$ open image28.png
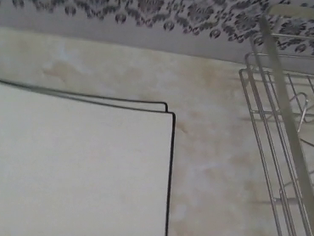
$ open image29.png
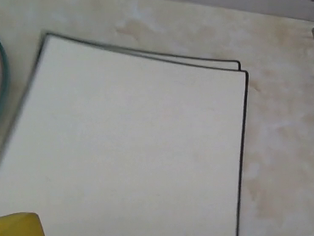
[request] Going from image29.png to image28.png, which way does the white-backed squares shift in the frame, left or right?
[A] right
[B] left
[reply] [B]
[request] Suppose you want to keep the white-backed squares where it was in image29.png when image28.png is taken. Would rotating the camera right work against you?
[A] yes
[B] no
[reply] [A]
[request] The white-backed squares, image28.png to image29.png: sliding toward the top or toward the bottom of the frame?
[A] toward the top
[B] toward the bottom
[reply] [A]
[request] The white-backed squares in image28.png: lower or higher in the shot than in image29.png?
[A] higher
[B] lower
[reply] [B]
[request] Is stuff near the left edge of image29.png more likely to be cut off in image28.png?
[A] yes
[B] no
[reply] [A]
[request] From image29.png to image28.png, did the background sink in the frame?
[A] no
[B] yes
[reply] [B]
